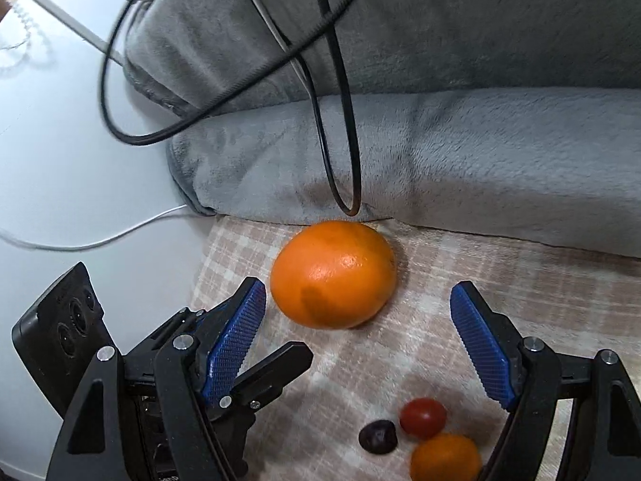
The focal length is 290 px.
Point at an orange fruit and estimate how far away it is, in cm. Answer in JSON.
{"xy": [333, 276], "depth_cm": 14.5}
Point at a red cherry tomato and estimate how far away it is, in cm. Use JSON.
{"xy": [423, 418], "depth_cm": 11.8}
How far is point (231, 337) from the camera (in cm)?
8.1
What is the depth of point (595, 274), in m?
0.116
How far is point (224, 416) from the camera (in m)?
0.095
